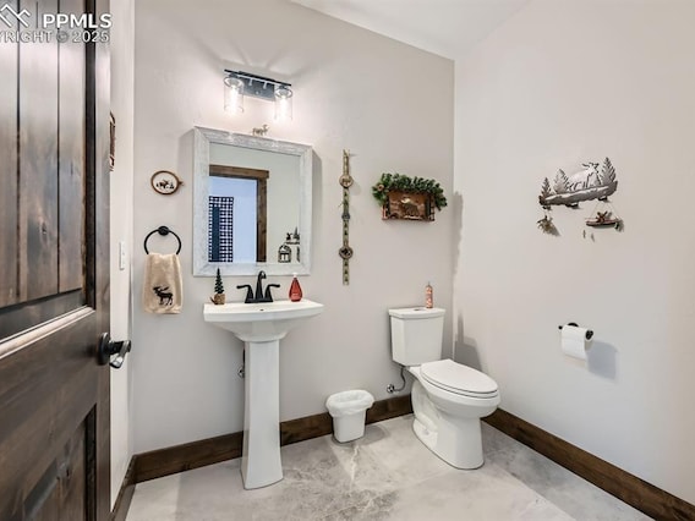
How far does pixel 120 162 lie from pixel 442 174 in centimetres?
214

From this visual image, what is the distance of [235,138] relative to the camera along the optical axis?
1999 mm

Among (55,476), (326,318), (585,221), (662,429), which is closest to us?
(55,476)

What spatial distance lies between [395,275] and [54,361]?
215cm

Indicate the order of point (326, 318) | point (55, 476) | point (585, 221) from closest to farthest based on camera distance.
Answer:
point (55, 476) < point (585, 221) < point (326, 318)

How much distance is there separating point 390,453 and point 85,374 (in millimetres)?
1832

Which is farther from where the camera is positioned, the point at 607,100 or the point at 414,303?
the point at 414,303

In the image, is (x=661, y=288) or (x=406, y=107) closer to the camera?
(x=661, y=288)

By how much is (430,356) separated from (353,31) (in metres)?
2.32

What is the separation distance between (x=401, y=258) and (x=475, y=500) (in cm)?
150

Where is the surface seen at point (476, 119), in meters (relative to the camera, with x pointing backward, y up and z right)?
(-2.56, 1.06, 0.97)

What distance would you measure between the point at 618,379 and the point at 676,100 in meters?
1.34

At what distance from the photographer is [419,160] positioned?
2.62 meters

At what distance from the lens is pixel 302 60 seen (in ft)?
7.18

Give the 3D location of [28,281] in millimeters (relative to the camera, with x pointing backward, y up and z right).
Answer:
(-488, -30, -452)

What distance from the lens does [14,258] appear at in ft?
1.48

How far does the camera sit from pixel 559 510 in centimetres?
159

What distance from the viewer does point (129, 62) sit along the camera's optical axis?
1.68m

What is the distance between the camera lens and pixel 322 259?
2.27m

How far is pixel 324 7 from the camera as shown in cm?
221

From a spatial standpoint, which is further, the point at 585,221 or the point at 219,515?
the point at 585,221

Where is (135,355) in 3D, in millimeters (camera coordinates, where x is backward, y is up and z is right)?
(-1789, -495, -1106)

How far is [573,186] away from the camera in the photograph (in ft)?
6.29
